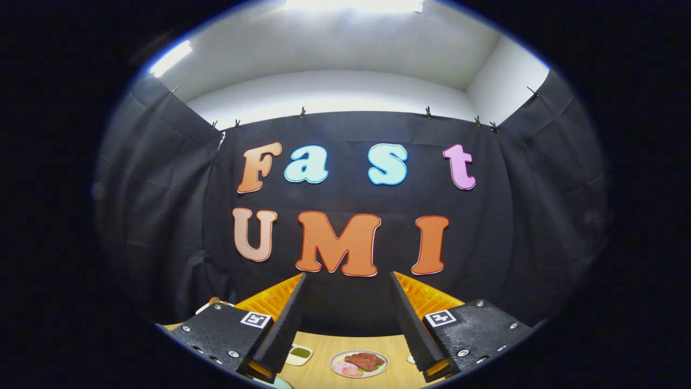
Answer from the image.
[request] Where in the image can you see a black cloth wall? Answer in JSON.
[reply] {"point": [349, 201]}
